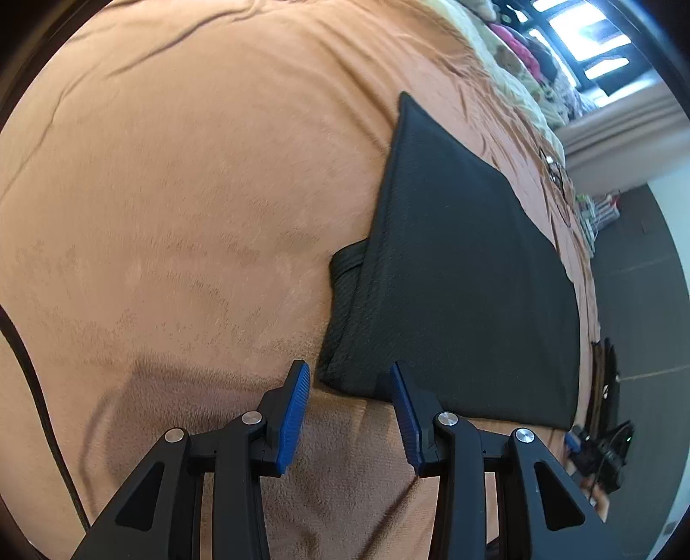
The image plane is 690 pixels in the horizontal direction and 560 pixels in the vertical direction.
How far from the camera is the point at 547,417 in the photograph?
0.784ft

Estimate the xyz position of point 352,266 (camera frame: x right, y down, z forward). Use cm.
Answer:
(0.2, -1.7, 13.8)

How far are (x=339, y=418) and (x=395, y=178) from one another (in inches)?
6.12

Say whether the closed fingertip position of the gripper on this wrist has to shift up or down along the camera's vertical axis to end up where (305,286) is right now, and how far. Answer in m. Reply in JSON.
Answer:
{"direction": "up", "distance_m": 0.040}

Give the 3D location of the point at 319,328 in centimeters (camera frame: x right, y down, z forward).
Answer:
(-1.3, 1.4, 12.3)

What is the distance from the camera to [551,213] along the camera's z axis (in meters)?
0.476

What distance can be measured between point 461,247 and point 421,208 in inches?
1.79

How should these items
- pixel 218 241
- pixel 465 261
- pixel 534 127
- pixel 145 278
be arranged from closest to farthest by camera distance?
pixel 145 278 → pixel 218 241 → pixel 465 261 → pixel 534 127

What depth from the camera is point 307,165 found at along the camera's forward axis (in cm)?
14.0

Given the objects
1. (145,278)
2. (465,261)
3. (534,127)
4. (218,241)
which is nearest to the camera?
(145,278)

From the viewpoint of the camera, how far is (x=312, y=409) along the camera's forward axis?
0.366ft

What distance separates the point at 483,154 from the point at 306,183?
322 mm

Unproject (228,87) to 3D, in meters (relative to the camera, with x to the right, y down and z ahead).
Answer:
(-0.079, -0.140, 0.121)

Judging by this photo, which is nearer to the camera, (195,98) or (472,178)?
(195,98)

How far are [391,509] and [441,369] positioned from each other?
9.4cm

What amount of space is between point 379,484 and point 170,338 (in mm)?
126

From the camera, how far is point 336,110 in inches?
6.45

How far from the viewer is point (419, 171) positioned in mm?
186

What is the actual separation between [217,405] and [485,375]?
18.2cm

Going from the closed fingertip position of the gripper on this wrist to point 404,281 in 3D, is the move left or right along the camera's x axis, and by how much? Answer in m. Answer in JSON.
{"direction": "right", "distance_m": 0.033}

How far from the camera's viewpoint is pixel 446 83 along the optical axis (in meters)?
0.347

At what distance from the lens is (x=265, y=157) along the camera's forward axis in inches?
4.97

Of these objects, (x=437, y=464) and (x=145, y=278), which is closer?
(x=437, y=464)

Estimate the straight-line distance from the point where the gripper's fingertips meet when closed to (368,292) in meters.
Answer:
0.040

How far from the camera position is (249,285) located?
0.361 ft

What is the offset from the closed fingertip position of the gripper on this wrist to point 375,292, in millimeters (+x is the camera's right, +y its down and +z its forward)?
(15, -38, 8)
